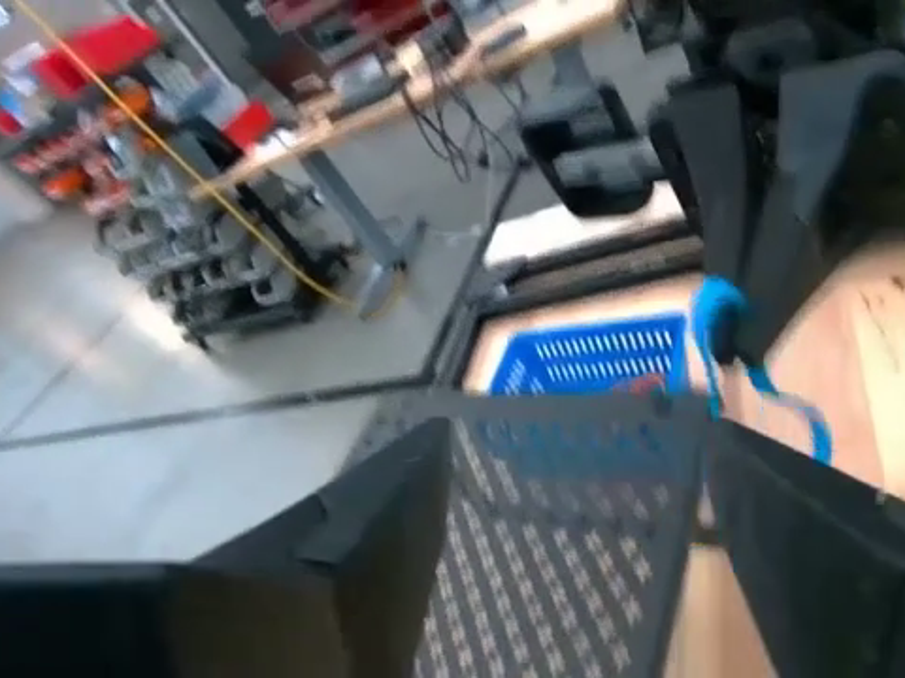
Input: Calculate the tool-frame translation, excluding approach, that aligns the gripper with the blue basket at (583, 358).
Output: 3.4 cm right / 12.6 cm down
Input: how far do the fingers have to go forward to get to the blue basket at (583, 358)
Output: 37.0 cm
